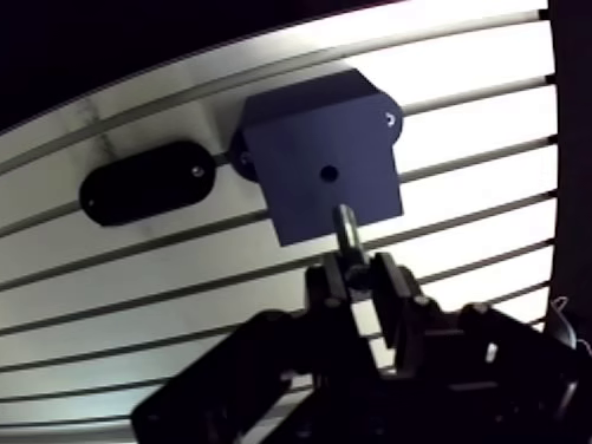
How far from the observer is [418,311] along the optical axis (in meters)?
0.132

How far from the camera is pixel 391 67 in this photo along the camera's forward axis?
28.3cm

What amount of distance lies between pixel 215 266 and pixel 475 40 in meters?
0.256

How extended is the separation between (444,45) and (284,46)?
108 mm

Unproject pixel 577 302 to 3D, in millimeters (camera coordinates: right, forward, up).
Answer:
(1285, 1754, -363)

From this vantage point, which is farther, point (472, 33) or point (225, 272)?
point (225, 272)

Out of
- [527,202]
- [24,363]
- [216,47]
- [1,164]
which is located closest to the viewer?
[216,47]

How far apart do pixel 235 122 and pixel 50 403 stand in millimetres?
389

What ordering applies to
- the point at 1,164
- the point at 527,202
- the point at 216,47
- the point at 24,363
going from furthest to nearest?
1. the point at 24,363
2. the point at 527,202
3. the point at 1,164
4. the point at 216,47

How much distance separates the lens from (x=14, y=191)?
0.997ft

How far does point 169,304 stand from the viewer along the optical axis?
367mm

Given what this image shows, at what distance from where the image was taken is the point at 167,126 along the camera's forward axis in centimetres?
29.2

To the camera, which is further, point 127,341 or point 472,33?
point 127,341

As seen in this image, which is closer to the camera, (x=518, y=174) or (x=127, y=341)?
(x=518, y=174)

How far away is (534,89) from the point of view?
0.294 m

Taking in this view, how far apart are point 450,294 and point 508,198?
101 mm

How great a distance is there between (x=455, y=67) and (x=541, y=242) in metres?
0.186

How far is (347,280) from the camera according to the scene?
16.6 cm

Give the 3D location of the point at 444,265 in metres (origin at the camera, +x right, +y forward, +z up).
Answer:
(0.125, 0.366, -0.036)

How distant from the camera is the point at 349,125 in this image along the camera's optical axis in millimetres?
230

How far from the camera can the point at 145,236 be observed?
332mm

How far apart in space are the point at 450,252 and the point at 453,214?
36 mm

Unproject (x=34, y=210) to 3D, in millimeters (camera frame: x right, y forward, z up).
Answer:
(-204, 313, 9)
